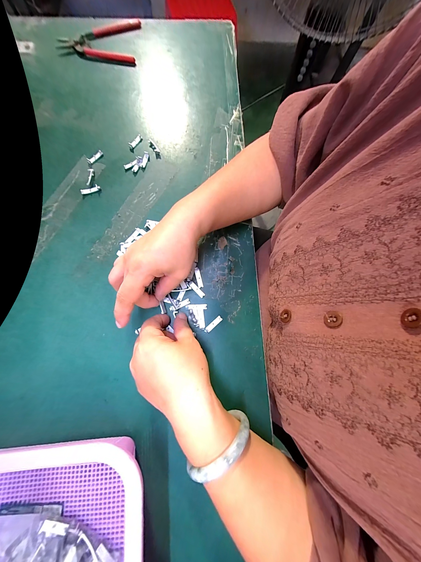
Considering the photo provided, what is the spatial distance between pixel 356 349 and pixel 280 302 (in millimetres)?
70

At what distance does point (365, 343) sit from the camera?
0.414ft

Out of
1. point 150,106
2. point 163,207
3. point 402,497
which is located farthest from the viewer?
point 150,106

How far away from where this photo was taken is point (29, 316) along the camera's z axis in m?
0.254

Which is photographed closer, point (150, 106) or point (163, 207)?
point (163, 207)

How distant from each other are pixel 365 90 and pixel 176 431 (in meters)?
0.327

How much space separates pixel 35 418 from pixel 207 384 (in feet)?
0.750

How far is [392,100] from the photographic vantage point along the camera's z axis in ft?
0.436

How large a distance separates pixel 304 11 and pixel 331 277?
62.2 cm

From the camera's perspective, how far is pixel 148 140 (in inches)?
12.58

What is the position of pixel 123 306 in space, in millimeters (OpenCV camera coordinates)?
(-90, 27, 194)

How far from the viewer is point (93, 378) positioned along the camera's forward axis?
239 millimetres

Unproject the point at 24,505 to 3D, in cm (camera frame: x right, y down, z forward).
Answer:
(-20.6, 24.7, 20.7)

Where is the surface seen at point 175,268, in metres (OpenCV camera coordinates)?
(-0.038, -0.013, 0.206)

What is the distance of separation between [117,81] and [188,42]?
174mm

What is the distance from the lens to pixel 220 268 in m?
0.275

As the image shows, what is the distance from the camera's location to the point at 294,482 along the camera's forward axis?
176 mm

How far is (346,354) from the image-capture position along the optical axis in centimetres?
12.9

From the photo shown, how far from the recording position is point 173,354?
0.178m

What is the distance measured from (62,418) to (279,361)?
0.268 metres

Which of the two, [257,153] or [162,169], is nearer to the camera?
[257,153]

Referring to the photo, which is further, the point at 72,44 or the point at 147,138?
the point at 72,44

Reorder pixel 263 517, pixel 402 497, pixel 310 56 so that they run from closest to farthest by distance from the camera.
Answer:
pixel 402 497, pixel 263 517, pixel 310 56
